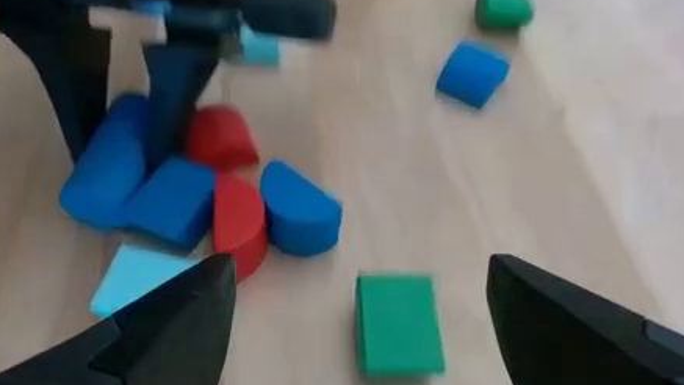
Report the depth value at pixel (393, 53). Answer in centimetres. Just the number. Answer: 31.9
is pixel (509, 279) closer than 13 cm to the camera Answer: yes
From this vantage point, how far off is pixel (108, 121), in centimetres? Just the number. Answer: 22.8
distance camera pixel (147, 224)
Answer in centimetres. Just the number. Answer: 20.8
Please determine how far apart pixel (147, 224) and pixel (238, 74) are. Answer in centimetres. Just the number. Answer: 12.4
